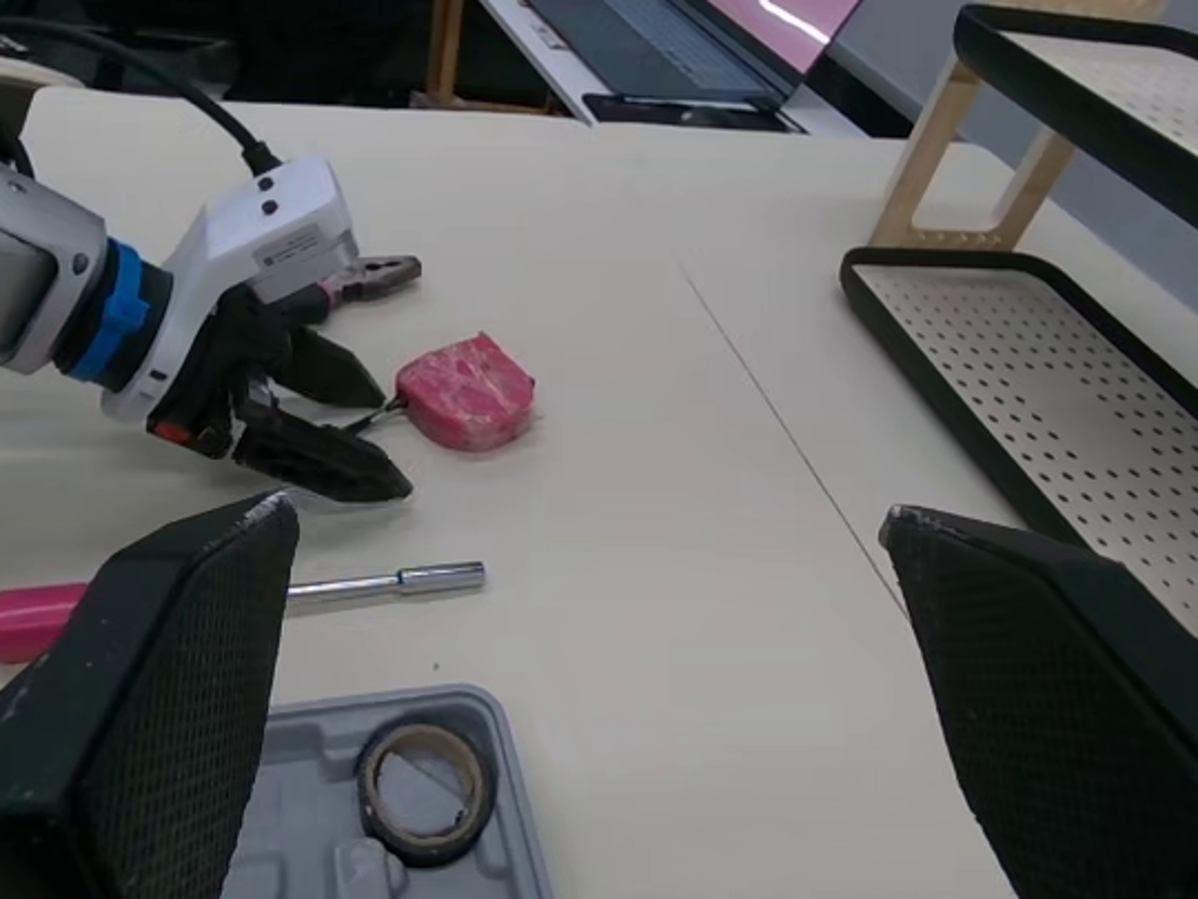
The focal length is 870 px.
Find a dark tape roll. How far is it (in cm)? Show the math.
Pixel: (420, 849)
Opposite edges: (361, 751), (481, 831)
Apparent size = √((481 − 361)² + (831 − 751)²) = 144 px
Actual size ≈ 4.4 cm
Depth = focal length × actual size / apparent size = 870 × 4.4 / 144 = 26.6 cm
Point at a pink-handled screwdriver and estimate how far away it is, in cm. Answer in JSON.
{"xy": [14, 624], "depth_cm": 27.7}
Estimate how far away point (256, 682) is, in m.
0.087
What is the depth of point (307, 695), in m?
0.294
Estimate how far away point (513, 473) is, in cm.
38.6
